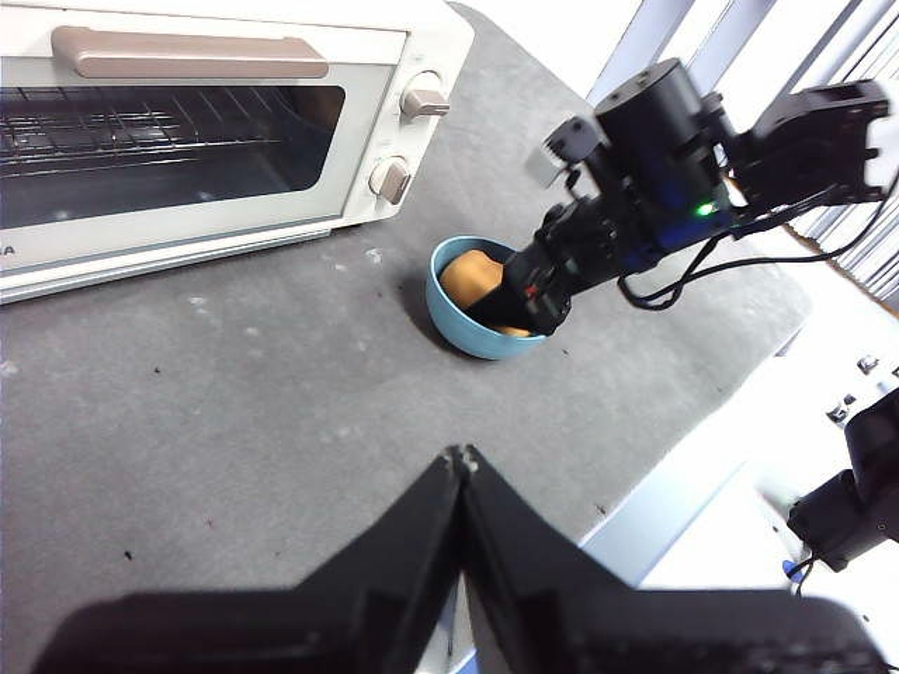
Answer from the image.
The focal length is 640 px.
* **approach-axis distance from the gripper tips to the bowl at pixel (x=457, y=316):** 36.3 cm.
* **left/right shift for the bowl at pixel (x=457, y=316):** Left 0.3 cm.
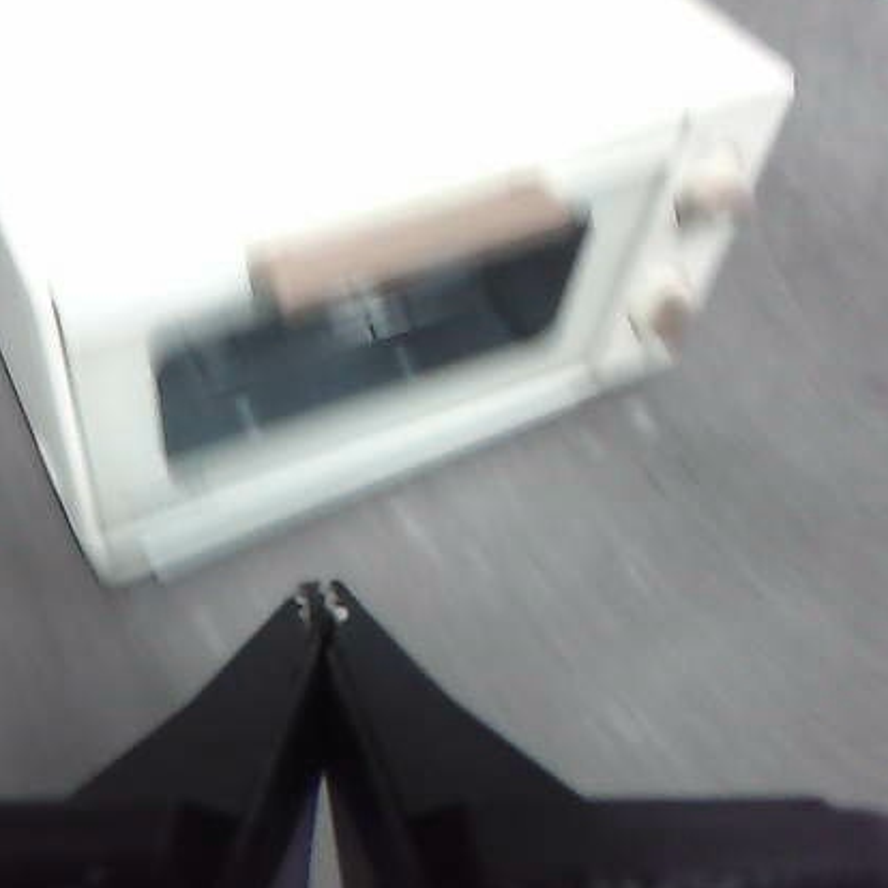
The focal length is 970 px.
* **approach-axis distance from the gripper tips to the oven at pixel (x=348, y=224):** 27.7 cm.
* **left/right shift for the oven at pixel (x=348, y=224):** Right 1.0 cm.
